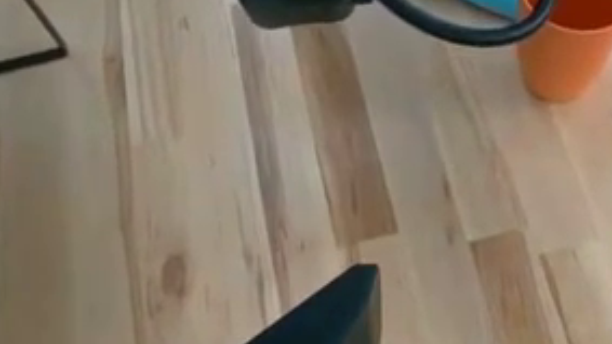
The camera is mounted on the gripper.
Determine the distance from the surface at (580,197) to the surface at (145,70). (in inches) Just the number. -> 13.8
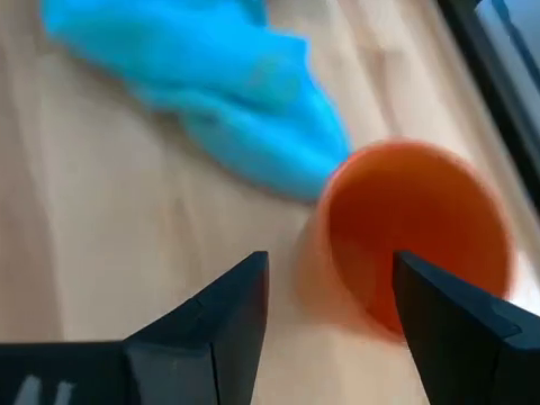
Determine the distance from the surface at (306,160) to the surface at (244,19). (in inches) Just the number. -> 3.9
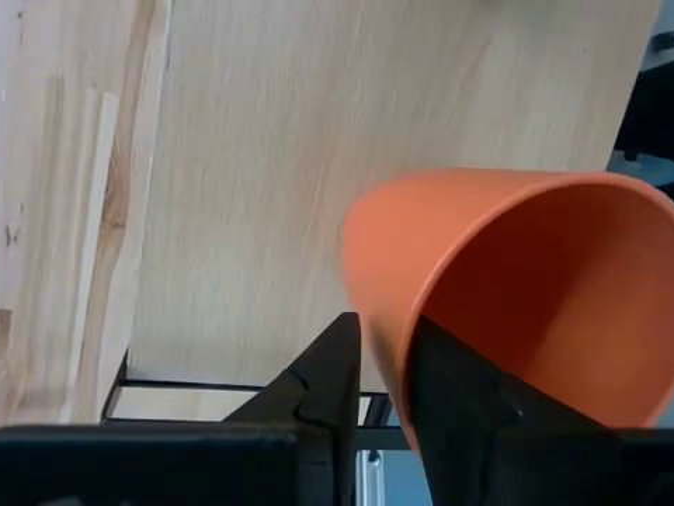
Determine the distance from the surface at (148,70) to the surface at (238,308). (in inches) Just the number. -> 7.3
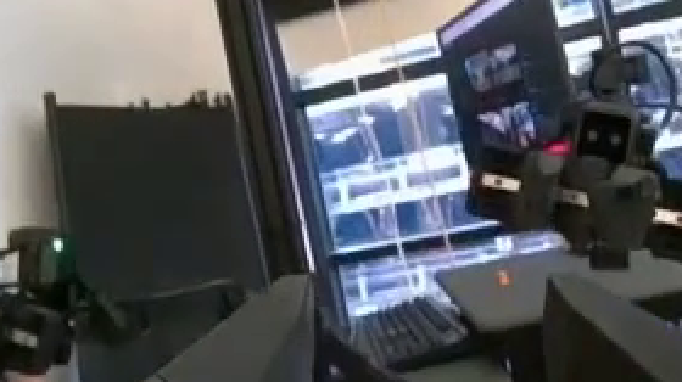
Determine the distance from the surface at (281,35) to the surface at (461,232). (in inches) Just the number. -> 54.7
